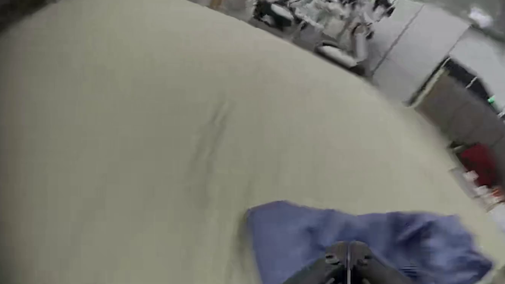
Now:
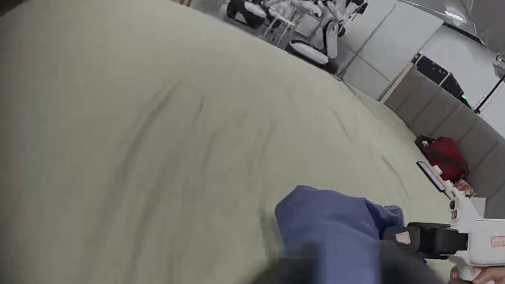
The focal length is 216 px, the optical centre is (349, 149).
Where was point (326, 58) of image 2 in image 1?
[354, 61]
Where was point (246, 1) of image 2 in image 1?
[273, 4]
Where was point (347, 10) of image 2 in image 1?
[375, 14]
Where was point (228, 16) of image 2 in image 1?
[256, 18]
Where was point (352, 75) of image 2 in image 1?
[382, 78]
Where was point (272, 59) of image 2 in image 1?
[310, 66]
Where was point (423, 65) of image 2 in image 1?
[451, 68]
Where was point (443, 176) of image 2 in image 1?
[478, 182]
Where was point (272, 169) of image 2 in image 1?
[331, 179]
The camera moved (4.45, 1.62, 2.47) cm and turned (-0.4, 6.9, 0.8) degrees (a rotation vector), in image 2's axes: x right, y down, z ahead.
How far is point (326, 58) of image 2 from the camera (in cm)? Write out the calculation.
Same point in image 1: (354, 61)
Lens distortion: too large to triangulate
Estimated depth ≈ 254.8 cm
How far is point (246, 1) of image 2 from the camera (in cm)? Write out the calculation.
Same point in image 1: (273, 4)
Lens distortion: too large to triangulate
Estimated depth ≈ 267.8 cm
